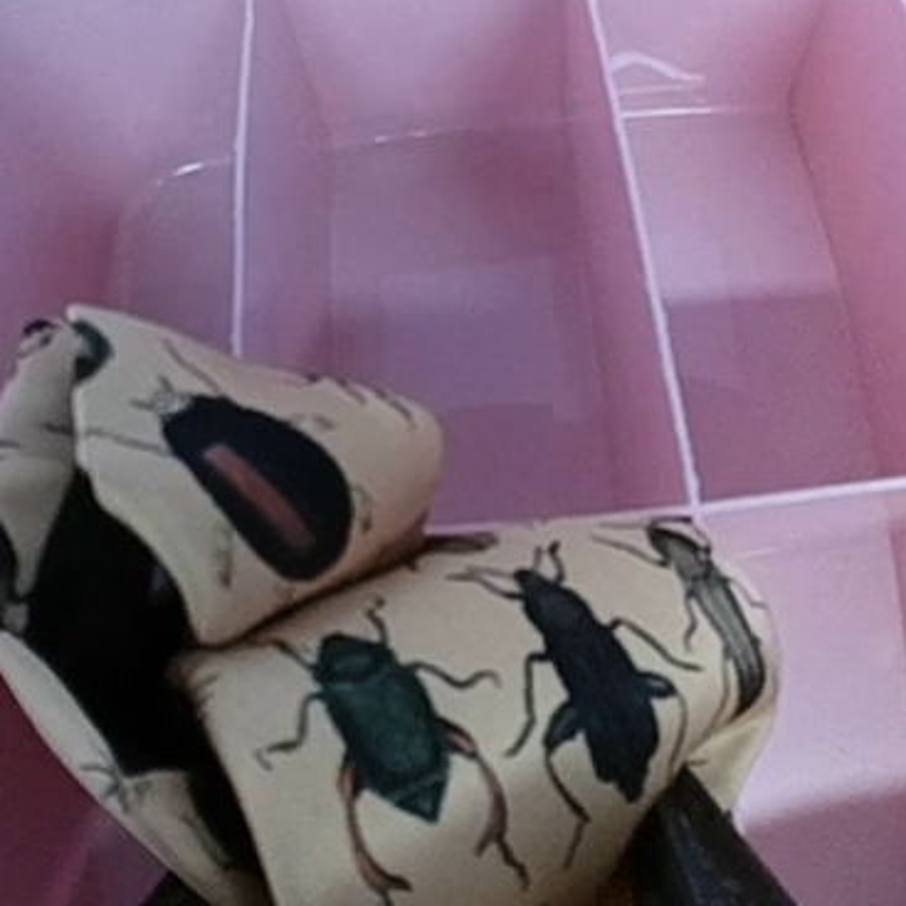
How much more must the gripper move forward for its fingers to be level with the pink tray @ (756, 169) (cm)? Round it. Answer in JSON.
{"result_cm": 13}

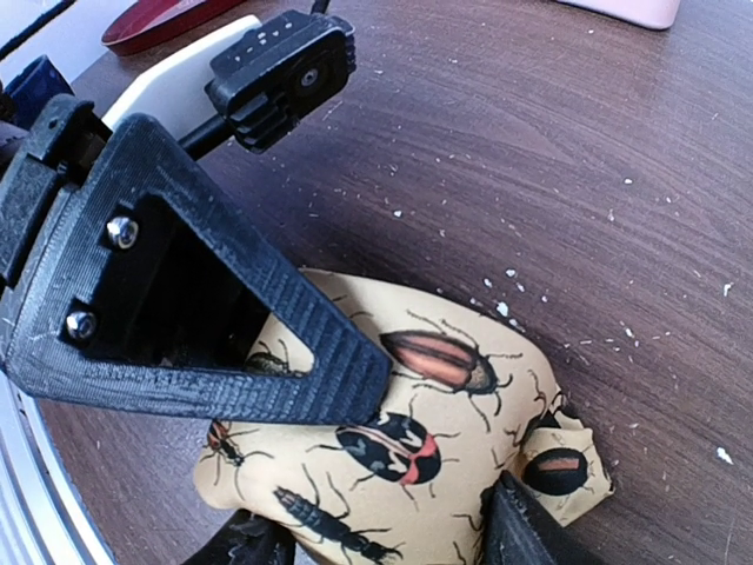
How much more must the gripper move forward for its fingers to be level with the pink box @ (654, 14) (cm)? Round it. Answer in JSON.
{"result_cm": 20}

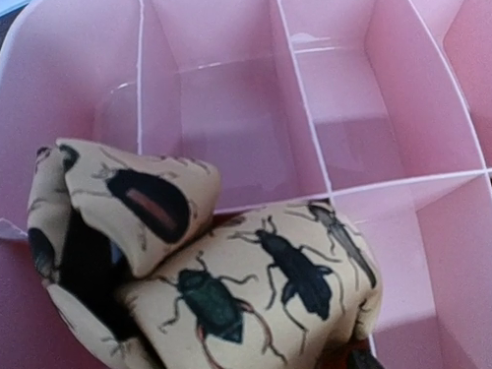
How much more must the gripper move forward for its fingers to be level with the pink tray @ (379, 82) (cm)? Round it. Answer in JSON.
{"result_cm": 13}

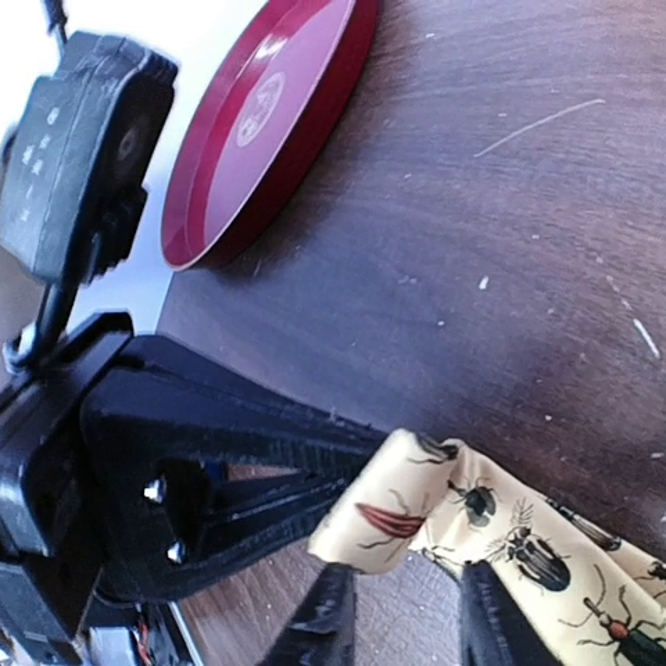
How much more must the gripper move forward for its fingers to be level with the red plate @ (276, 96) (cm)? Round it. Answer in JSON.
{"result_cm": 33}

